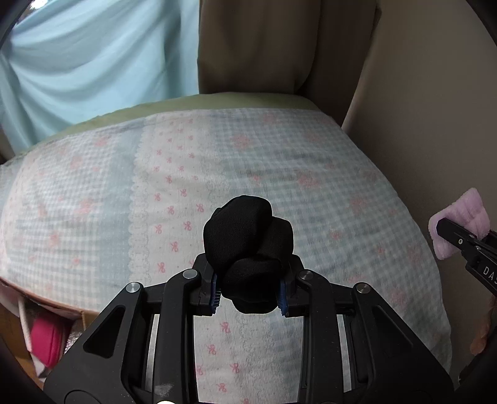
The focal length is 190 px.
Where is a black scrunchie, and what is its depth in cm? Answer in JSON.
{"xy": [247, 243], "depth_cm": 8.3}
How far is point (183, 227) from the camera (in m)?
0.28
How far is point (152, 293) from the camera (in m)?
0.07
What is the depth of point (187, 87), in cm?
70.3
